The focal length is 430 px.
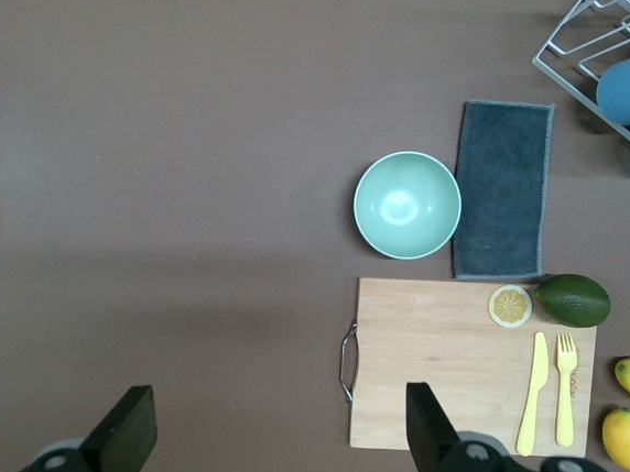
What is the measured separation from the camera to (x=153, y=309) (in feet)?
1.902

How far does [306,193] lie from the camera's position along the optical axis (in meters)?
0.576

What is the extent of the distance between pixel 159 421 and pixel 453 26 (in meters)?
0.673

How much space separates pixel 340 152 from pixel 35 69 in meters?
0.424

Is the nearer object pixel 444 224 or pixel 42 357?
pixel 444 224

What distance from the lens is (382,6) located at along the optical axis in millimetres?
565

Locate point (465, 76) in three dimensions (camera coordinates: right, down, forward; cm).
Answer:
(20.2, -21.5, 57.2)

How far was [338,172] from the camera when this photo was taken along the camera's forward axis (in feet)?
1.889

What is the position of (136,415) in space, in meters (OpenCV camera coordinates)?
(-0.056, 0.056, 0.132)

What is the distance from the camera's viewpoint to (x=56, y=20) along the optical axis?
558mm

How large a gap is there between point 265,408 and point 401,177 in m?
0.366

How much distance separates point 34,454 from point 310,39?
68.8 centimetres

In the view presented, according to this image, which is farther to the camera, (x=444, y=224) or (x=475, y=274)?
(x=475, y=274)

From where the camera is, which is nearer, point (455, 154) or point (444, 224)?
point (444, 224)

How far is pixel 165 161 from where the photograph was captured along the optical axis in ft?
1.871

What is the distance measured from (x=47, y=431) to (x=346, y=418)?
0.417 meters

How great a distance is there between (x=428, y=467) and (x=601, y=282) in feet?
1.956

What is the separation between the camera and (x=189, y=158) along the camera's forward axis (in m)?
0.571

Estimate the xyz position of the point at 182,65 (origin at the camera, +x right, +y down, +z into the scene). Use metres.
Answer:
(-0.177, -0.228, 0.564)

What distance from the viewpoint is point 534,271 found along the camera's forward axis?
1.920 feet

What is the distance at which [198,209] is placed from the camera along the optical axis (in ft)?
1.884
